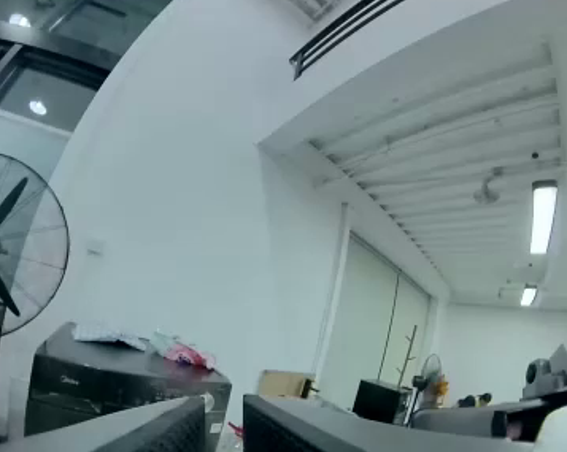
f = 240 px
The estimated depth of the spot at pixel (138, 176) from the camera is 4ft.
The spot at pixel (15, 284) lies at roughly 2ft from the camera.
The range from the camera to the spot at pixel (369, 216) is 9ft.
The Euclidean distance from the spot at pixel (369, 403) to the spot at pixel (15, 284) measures 9ft.
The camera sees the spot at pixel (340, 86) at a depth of 4ft.
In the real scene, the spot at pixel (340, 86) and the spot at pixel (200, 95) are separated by 3ft, point to point.
